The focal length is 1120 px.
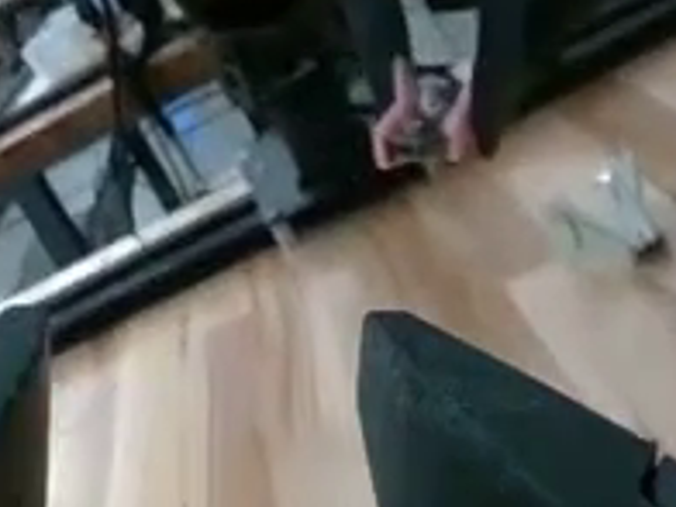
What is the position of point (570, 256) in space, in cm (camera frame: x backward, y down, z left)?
(-58.8, 0.1, -11.2)

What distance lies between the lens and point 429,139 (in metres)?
0.34

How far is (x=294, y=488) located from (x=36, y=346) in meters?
0.43

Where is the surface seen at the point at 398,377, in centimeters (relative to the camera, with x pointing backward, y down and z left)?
(-9.9, 1.0, -0.5)

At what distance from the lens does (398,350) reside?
0.10 metres

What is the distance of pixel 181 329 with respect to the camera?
739mm

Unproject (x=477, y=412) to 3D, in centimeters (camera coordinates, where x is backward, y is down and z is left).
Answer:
(-8.7, 1.2, -1.0)

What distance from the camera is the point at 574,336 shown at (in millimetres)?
523

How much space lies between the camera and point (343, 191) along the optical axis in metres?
0.78

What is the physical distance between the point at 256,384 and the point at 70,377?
190 mm

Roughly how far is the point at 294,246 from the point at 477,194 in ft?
0.44

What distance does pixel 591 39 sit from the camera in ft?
2.61

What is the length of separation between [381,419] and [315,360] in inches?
20.09

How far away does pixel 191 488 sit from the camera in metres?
0.55

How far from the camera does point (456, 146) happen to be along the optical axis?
13.49 inches

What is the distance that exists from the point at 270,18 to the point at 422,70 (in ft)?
0.23

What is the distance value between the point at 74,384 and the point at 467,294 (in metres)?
0.28

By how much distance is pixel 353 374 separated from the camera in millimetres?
584
